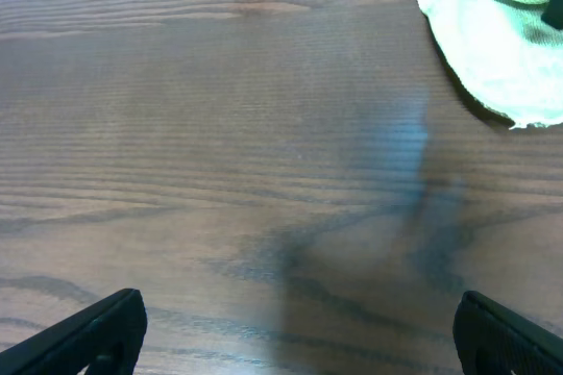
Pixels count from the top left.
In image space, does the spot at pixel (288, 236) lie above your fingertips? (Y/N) Y
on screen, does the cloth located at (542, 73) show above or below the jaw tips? above
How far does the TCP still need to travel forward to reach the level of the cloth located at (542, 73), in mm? about 166 millimetres
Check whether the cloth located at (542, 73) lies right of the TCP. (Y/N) Y
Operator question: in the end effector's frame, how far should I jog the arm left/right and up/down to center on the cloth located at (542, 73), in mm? right: 166 millimetres, then up: 42 millimetres
